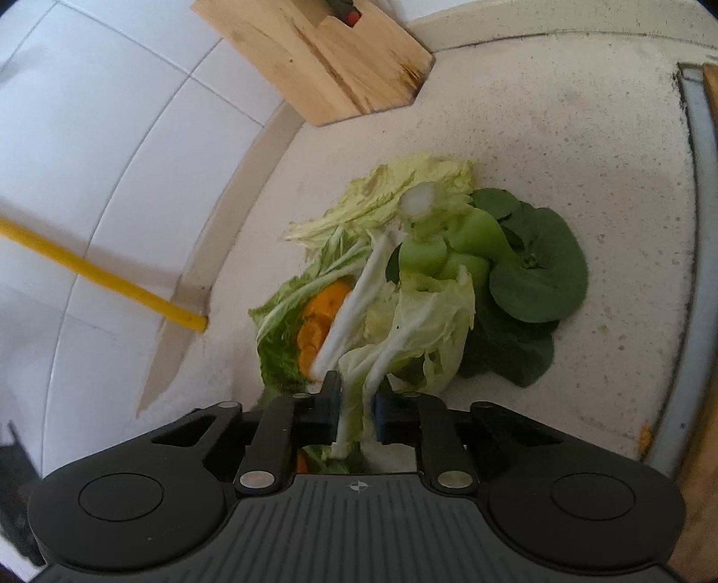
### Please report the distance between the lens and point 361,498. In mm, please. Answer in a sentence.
It's roughly 52 millimetres from the lens.

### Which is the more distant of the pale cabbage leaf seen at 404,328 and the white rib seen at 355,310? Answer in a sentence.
It's the white rib.

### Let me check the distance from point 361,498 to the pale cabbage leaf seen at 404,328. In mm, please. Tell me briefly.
roughly 71 millimetres

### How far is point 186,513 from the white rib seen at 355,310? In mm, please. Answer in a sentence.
It comes to 152 millimetres.

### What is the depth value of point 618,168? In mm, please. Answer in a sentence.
It's 130 millimetres away.

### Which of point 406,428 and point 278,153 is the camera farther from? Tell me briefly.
Looks like point 278,153.

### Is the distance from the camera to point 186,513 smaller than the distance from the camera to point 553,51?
yes

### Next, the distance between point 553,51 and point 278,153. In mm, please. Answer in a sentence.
They're about 353 millimetres apart.

